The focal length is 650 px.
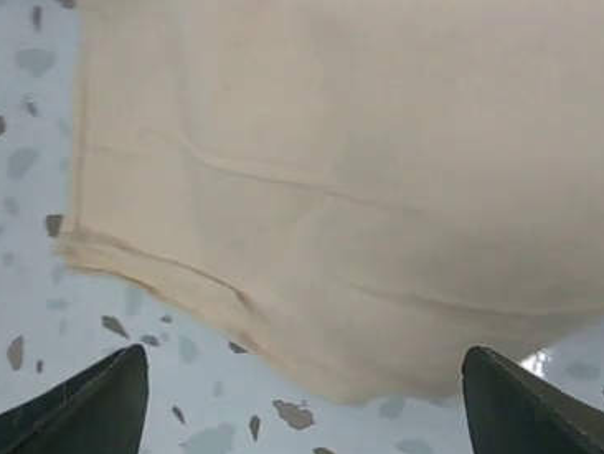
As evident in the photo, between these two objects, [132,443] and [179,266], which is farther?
[179,266]

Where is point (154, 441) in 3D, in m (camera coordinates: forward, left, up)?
(0.324, 0.076, -0.110)

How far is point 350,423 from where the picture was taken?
0.280m

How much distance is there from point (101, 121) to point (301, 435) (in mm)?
178

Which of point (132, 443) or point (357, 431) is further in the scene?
point (357, 431)

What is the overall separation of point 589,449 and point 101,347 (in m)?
0.289

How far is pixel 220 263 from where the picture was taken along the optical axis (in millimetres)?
293

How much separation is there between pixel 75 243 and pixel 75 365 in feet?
0.216

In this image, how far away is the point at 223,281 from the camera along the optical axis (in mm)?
295

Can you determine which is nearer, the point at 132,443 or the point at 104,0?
the point at 132,443

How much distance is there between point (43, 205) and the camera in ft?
1.120

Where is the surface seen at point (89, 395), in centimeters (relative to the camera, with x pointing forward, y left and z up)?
(10.9, 3.6, -2.9)

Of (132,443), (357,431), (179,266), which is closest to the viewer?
(132,443)

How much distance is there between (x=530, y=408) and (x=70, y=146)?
0.284m

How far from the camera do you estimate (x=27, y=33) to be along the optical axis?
13.27 inches

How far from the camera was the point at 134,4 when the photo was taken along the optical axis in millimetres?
309

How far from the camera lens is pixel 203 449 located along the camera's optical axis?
0.312 m

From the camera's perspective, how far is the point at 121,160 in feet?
1.046

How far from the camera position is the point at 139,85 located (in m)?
0.311

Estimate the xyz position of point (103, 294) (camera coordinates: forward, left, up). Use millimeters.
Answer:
(330, 101, -35)

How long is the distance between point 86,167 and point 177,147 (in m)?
0.055

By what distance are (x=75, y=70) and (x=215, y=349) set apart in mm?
153

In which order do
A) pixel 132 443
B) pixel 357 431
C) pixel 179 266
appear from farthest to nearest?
pixel 179 266
pixel 357 431
pixel 132 443
